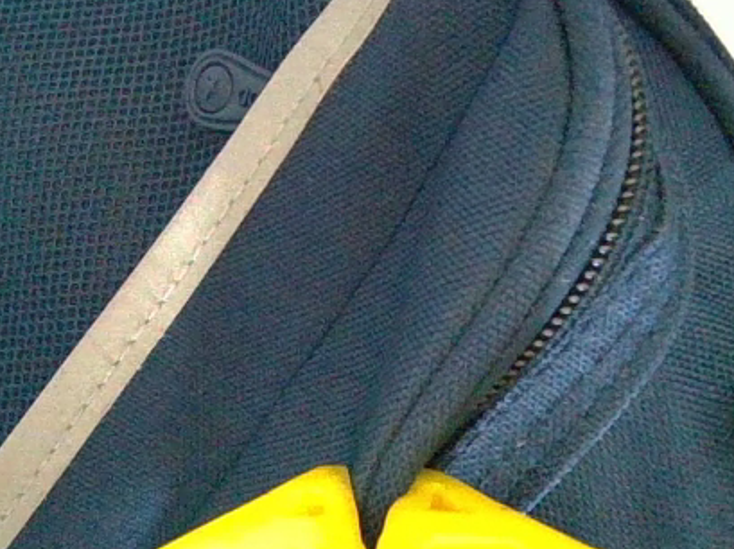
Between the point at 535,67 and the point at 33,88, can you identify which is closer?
the point at 535,67

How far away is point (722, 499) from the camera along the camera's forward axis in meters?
0.125

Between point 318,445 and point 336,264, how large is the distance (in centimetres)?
2.9

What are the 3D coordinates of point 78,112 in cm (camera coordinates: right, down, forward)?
(-5.5, -3.1, 13.3)

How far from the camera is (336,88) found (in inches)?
4.71

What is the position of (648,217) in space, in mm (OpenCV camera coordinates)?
(42, -8, 104)

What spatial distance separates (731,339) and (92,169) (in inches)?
4.80

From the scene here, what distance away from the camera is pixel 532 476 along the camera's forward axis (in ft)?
0.337

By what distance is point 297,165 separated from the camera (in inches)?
4.79

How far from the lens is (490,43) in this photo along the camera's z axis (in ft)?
0.368

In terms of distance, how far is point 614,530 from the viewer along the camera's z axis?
0.119m

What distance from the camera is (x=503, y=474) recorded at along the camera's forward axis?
10.0 cm

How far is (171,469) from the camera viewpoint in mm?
125

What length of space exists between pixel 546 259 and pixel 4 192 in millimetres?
103

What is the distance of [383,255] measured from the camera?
0.111 meters

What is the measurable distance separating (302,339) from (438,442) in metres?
0.034

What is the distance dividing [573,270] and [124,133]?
0.086 m

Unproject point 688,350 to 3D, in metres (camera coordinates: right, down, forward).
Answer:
(0.056, 0.013, 0.123)

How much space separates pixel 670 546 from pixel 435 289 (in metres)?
0.066
